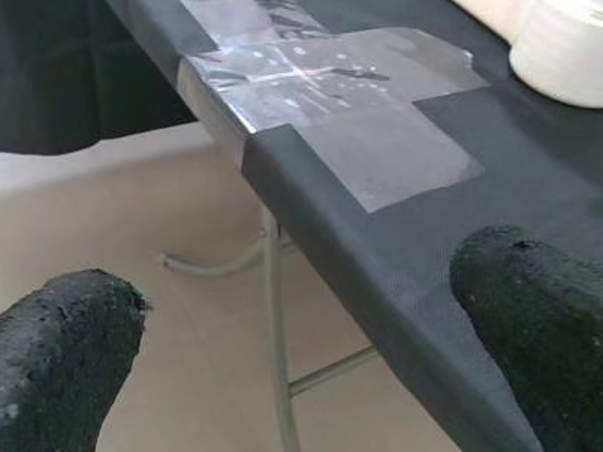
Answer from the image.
[request] So how far is the thin metal table support seen at [285, 419] from the surface at [32, 68] (cm)? Number only.
[reply] 61.9
[request] Calculate the distance from the surface at [289, 434] to the surface at [467, 118]. Measure in cm. Number only.
[reply] 66.3
[request] Estimate how far from the lens the surface at [385, 44] is. Measure in cm. Number only.
[reply] 28.6
[request] If I'm looking through this camera, how far away is the thin metal table support seen at [285, 419] (cm)? Number only.
[reply] 83.3
[request] Does the surface at [325, 66] appear deeper in the image than the surface at [319, 264]? Return a boolean.
[reply] True
[request] I'm wondering how far the surface at [325, 66] is from the surface at [98, 304]. Measure in cm. Number only.
[reply] 19.9
